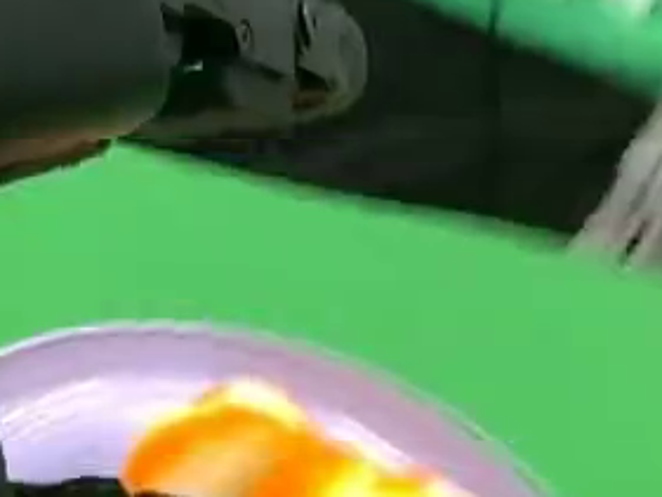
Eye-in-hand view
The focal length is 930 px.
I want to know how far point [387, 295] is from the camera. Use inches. It's 17.0 inches away.
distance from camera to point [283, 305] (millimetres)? Roughly 392 millimetres.
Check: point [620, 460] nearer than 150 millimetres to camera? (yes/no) No.
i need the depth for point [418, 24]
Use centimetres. 95.5 centimetres, roughly.
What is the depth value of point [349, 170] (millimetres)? Depth: 1023 millimetres.
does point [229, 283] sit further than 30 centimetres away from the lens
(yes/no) Yes.
